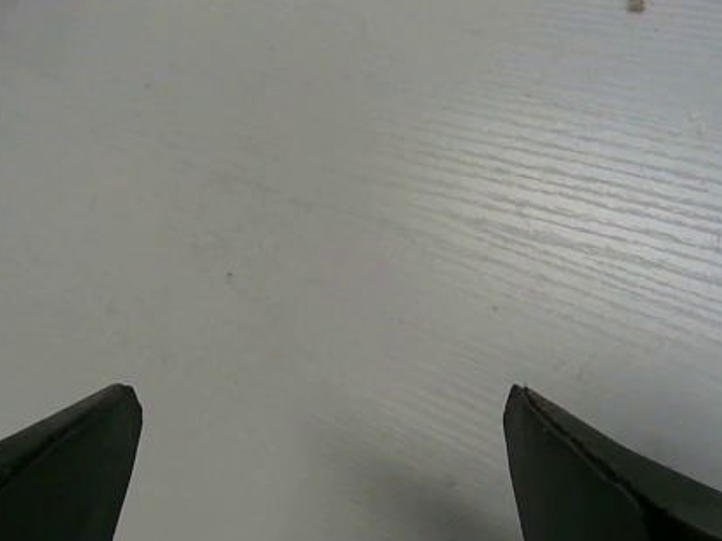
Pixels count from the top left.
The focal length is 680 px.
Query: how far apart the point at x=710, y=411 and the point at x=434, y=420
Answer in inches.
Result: 3.7
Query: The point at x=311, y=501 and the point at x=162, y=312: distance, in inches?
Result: 4.4
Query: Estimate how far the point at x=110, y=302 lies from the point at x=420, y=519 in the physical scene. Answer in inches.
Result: 7.1
